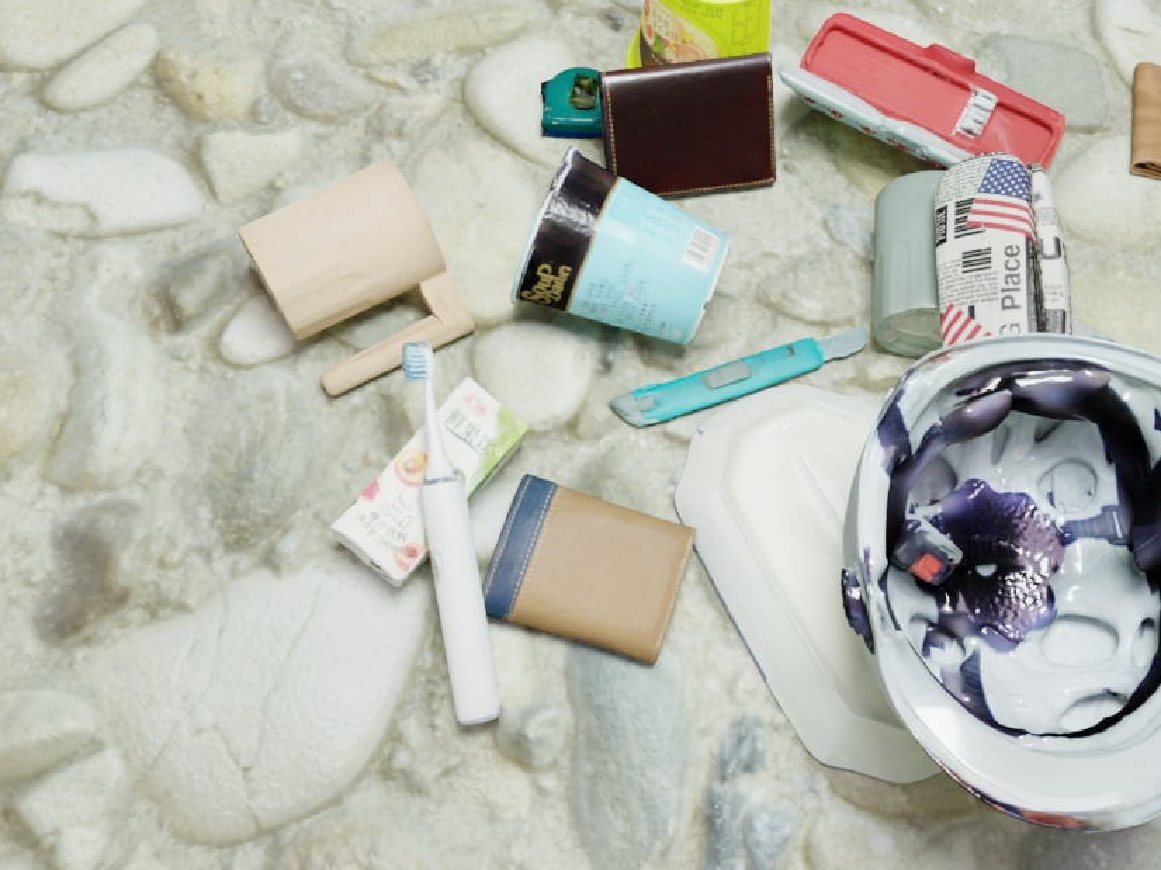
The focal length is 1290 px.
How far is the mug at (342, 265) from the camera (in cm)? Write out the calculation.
Endpoints: (315, 190), (399, 364)
Actual span ≈ 12.4 cm
Span in the image = √((399 - 315)² + (364 - 190)²) = 193 px
Distance from the camera = focal length × actual span / span in the image = 1290 × 12.4 / 193 = 82.9 cm
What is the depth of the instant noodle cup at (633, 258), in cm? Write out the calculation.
Endpoints: (534, 222), (715, 287)
Actual span ≈ 12.5 cm
Span in the image = √((715 - 534)² + (287 - 222)²) = 192 px
Distance from the camera = focal length × actual span / span in the image = 1290 × 12.5 / 192 = 84.0 cm
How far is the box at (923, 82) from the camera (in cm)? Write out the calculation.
Endpoints: (807, 47), (1052, 157)
Actual span ≈ 19.6 cm
Span in the image = √((1052 - 807)² + (157 - 47)²) = 269 px
Distance from the camera = focal length × actual span / span in the image = 1290 × 19.6 / 269 = 94.0 cm
